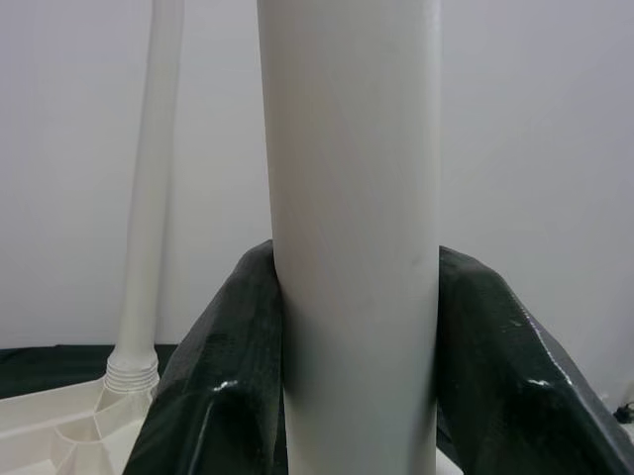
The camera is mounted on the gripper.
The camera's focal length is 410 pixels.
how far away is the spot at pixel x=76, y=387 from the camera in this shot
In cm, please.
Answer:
The spot at pixel x=76, y=387 sits about 37.5 cm away.
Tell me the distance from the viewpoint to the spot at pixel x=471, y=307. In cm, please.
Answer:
6.7 cm from the camera.
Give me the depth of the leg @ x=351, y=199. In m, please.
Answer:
About 0.066 m from the camera.
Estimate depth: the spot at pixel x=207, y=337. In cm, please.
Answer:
That's 6.1 cm.
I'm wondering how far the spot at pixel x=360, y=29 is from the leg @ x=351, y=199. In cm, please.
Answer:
roughly 2.6 cm
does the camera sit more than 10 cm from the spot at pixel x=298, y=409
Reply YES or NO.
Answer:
NO
